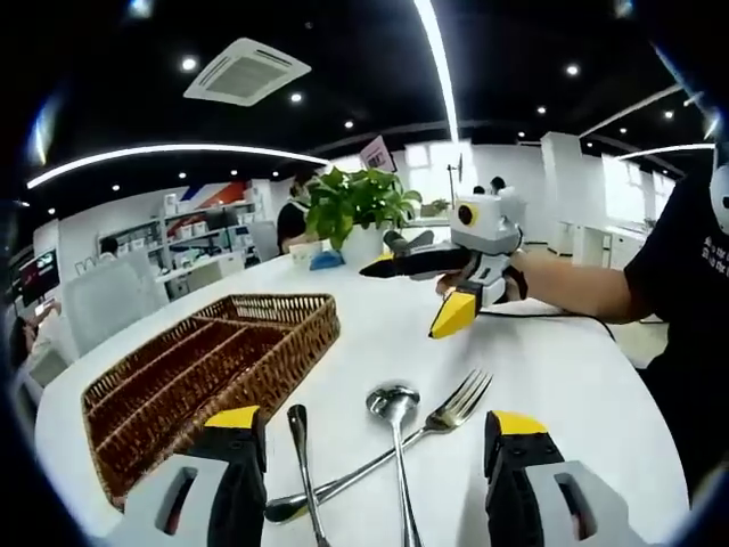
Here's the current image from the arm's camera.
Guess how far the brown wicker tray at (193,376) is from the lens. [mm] 182 millimeters
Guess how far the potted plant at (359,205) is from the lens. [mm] 640 millimeters
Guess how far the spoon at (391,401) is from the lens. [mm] 185 millimeters
